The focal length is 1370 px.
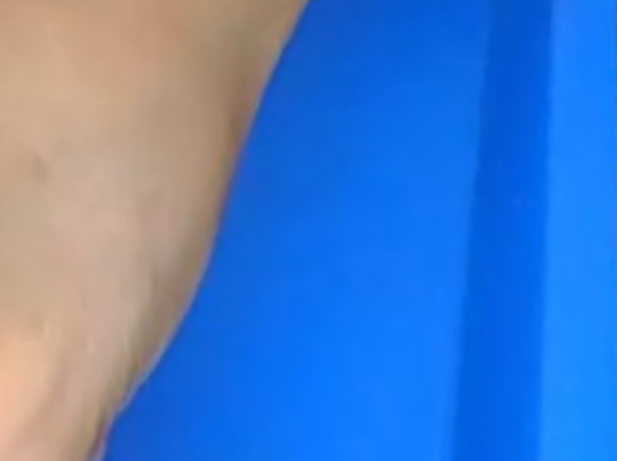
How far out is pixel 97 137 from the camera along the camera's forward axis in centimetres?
15.8

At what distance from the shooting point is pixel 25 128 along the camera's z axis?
155 mm

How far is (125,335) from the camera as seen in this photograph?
16.5 centimetres

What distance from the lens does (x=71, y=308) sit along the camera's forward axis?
0.159 meters

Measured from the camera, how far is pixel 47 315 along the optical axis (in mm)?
158

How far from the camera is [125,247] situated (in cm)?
16.2

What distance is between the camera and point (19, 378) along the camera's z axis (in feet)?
0.521

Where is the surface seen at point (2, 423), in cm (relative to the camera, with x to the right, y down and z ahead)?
(-3.5, 2.2, 15.9)

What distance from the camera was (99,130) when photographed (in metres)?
0.158

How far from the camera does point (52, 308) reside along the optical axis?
0.158 meters
